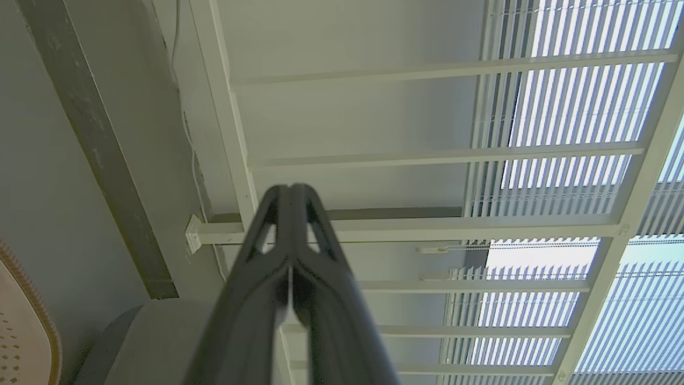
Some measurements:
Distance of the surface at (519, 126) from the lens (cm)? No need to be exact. 94
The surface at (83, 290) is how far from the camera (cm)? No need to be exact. 69
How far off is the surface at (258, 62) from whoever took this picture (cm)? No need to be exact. 99
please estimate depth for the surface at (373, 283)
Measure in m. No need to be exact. 1.15
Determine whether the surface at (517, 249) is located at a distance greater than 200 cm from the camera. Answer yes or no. no
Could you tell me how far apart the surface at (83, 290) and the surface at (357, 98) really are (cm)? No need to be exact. 72
